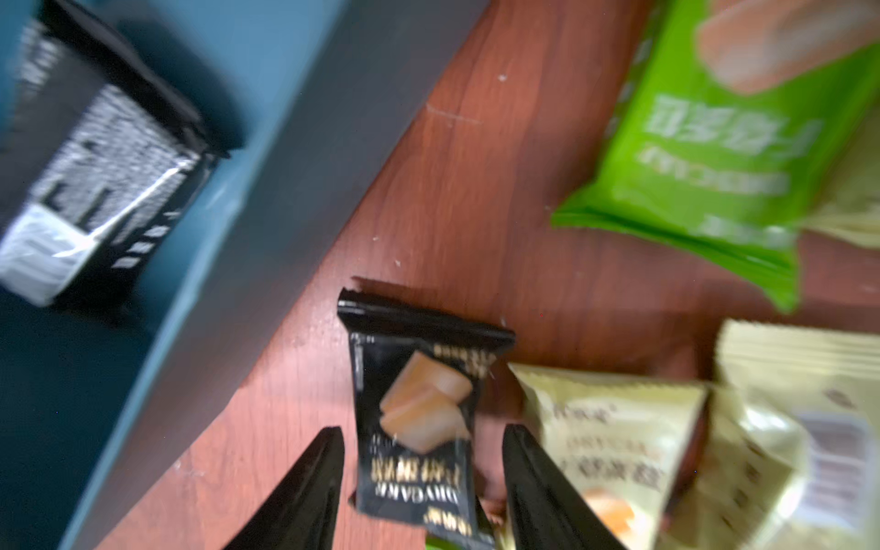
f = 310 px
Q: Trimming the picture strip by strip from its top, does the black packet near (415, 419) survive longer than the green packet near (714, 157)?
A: Yes.
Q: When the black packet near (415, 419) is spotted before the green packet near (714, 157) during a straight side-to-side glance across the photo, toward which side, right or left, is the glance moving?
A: Right.
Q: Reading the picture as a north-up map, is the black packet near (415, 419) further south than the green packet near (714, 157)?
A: Yes.
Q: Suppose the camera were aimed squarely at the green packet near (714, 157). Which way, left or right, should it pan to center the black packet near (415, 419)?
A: Left.
